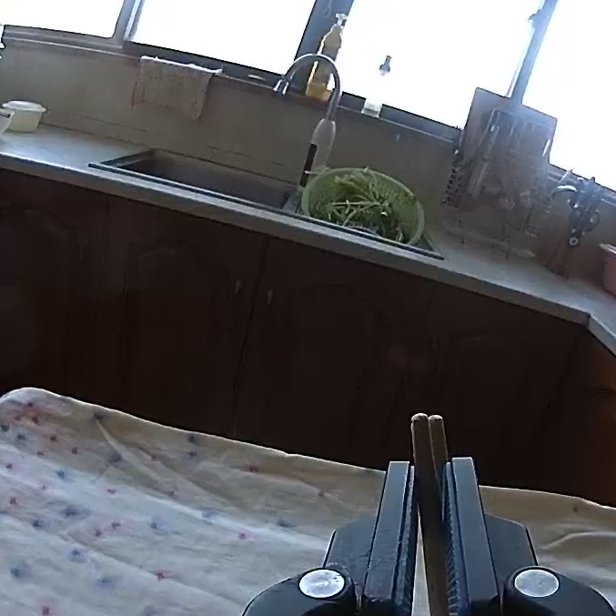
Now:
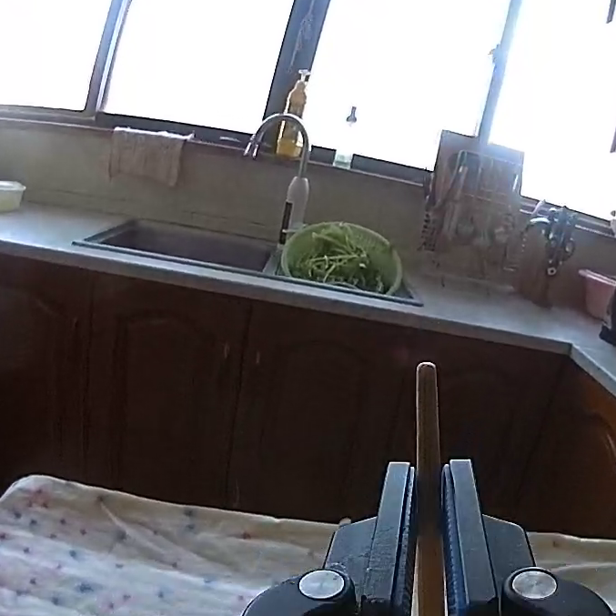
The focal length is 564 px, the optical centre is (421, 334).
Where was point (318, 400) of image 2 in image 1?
[327, 346]
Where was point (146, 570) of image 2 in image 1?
[140, 497]
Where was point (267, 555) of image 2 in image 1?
[274, 492]
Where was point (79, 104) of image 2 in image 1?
[107, 31]
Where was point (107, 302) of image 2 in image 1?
[119, 227]
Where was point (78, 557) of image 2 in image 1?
[66, 478]
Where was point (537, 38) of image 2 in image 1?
[579, 9]
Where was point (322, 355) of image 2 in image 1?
[336, 299]
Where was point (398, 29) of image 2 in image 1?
out of view
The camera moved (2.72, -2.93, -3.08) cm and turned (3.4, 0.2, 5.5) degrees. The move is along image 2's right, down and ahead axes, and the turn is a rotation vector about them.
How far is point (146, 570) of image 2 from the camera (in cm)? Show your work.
In image 1: (140, 497)
Lens distortion: too large to triangulate
Depth by eye: about 38.1 cm
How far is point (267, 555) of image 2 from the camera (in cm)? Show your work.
In image 1: (274, 492)
Lens distortion: too large to triangulate
Depth by eye: about 43.6 cm
